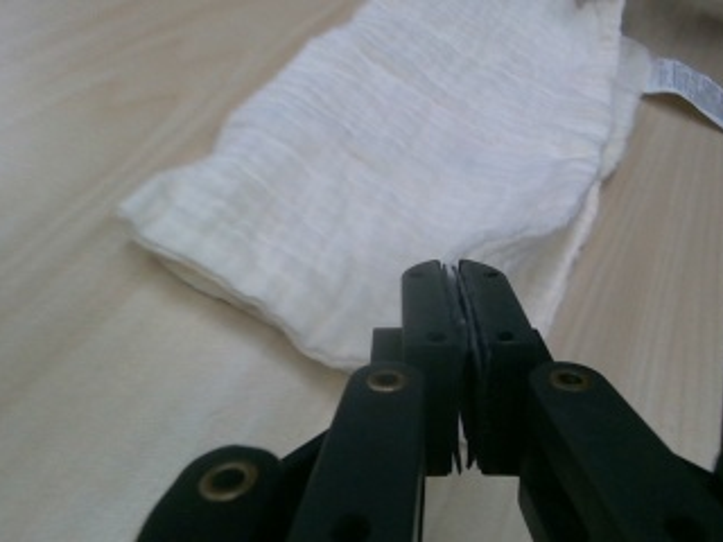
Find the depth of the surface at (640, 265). 197 mm
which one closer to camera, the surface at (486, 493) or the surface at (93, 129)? the surface at (486, 493)
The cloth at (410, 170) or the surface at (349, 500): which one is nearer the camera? the surface at (349, 500)
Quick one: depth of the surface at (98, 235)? 162 mm
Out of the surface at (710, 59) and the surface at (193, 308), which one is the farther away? the surface at (710, 59)
